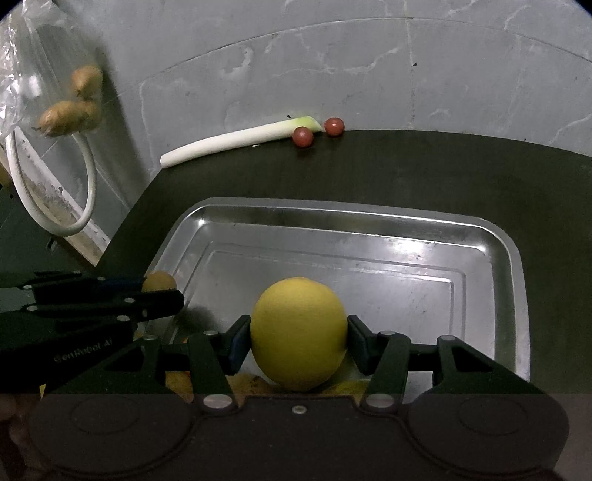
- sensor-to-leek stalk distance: 34.6 centimetres
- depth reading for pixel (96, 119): 30.8 centimetres
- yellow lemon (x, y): (299, 333)
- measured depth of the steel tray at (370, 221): 20.7 centimetres
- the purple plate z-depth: No purple plate in this image
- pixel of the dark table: (407, 177)
